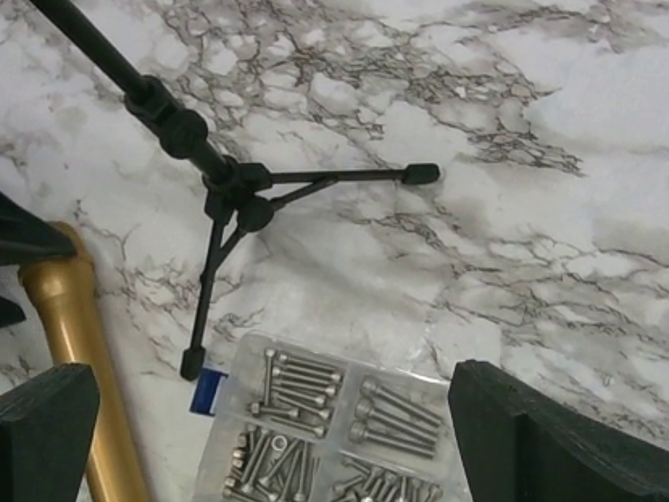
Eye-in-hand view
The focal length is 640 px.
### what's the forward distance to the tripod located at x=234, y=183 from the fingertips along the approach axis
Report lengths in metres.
roughly 0.191 m

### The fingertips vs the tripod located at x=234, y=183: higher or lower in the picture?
lower

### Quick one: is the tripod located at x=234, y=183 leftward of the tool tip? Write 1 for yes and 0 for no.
1

